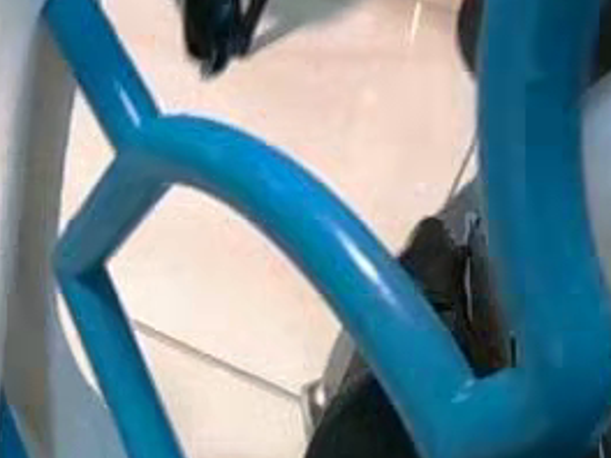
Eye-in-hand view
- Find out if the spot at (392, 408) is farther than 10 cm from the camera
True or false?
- False.
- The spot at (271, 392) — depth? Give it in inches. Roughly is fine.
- 33 in.
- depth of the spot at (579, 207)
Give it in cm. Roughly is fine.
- 6 cm.
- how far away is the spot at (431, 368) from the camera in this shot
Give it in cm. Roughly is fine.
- 7 cm.
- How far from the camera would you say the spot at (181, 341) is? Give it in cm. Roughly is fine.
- 86 cm.
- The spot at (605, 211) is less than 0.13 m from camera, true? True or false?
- False.
